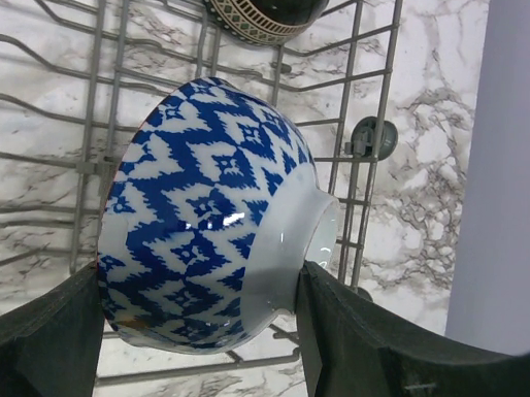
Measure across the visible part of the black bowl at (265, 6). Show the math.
True size: about 8.3 cm
Edge pixels: (206, 6), (325, 6)
Apparent size = 325 - 206 = 119 px
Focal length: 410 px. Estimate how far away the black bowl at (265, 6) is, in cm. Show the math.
Distance = focal length * true size / apparent size = 410 * 8.3 / 119 = 28.6 cm
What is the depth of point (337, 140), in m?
0.296
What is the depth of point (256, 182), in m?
0.124
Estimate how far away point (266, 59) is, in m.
0.323
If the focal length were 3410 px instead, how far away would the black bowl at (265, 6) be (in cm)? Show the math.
Distance = focal length * true size / apparent size = 3410 * 8.3 / 119 = 237.8 cm
